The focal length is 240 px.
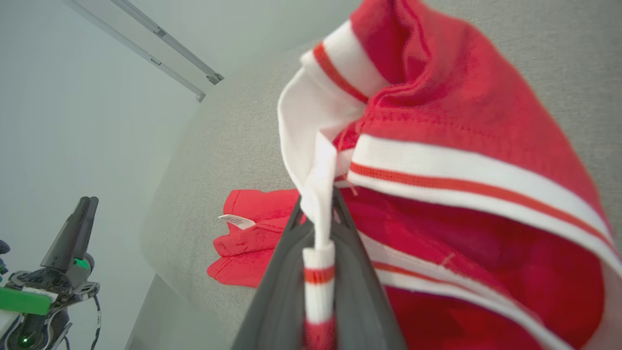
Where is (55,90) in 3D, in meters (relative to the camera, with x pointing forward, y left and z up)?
(0.692, 0.780, 0.253)

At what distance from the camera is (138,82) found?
0.87 metres

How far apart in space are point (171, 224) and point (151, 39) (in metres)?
0.83

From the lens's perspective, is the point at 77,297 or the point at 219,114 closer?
the point at 77,297

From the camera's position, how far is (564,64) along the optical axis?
0.16m

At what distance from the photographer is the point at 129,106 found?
84.4 cm

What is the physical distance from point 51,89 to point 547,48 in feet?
3.62

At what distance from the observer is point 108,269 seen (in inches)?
29.37

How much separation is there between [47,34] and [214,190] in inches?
32.94

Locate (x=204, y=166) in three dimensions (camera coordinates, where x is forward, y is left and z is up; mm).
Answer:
(457, 202, 12)

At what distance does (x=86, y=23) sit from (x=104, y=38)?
62mm

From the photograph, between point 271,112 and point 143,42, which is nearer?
point 271,112

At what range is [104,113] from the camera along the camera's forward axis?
2.579ft

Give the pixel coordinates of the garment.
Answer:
(438,146)

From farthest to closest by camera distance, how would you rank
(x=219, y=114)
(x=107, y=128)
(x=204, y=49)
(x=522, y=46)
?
(x=204, y=49)
(x=107, y=128)
(x=219, y=114)
(x=522, y=46)

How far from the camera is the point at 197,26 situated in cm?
84.0

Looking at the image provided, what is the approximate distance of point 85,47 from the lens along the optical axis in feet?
2.46

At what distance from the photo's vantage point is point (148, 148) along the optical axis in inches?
34.73
